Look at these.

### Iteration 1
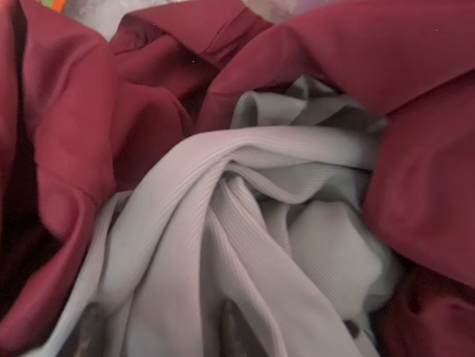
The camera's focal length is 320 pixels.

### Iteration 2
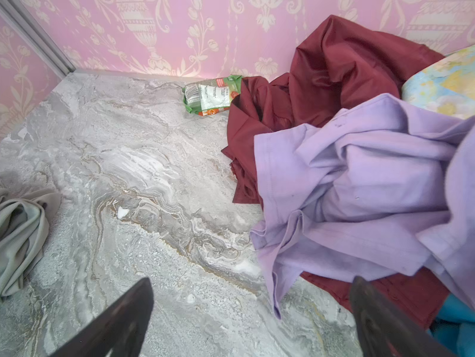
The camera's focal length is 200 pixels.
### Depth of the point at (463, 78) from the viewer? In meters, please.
0.252

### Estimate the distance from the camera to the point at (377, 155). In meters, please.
0.192

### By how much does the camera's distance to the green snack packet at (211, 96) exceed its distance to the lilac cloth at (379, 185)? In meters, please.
0.215

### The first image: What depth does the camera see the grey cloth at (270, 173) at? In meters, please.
0.116

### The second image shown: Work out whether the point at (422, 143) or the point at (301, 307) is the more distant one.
point at (301, 307)

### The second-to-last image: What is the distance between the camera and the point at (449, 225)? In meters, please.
0.121

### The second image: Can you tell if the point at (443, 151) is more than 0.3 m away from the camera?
no

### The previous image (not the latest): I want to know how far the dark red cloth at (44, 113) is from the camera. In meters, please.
0.087

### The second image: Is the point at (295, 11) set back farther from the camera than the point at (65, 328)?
yes

